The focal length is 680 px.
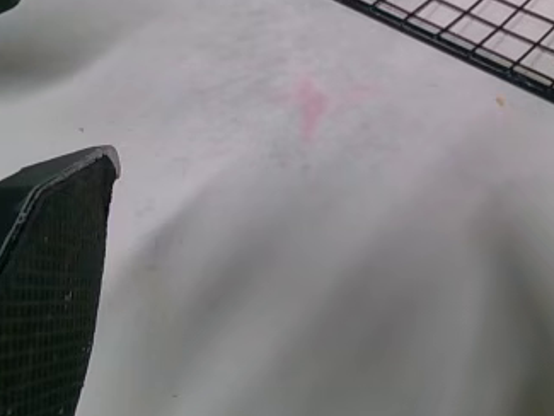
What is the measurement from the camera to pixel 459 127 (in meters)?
0.18

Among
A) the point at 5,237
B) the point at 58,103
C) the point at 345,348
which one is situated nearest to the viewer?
the point at 5,237

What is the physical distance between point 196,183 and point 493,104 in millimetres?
82

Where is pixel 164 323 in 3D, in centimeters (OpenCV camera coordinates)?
(-2.5, 2.5, 15.2)

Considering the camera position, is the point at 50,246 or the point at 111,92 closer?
the point at 50,246

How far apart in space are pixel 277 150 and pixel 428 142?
0.04m

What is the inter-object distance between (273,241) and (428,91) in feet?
0.21

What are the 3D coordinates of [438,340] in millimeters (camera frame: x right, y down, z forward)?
(34, 27, 142)

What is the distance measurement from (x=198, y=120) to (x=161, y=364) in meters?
0.07

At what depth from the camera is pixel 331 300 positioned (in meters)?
0.15

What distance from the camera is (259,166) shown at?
0.18 meters

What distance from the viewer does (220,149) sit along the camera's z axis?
181mm

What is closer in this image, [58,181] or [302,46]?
[58,181]

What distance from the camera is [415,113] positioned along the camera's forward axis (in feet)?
0.59

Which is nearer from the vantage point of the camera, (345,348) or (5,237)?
(5,237)

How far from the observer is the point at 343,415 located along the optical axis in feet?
0.45

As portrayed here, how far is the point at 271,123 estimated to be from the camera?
0.607 ft

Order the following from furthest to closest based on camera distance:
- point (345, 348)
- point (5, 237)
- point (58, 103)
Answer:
1. point (58, 103)
2. point (345, 348)
3. point (5, 237)

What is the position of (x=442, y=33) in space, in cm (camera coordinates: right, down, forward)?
(5.0, -5.3, 19.9)

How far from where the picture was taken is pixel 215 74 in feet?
0.66

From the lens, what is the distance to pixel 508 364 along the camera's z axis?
0.14 meters

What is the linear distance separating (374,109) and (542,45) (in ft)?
0.18
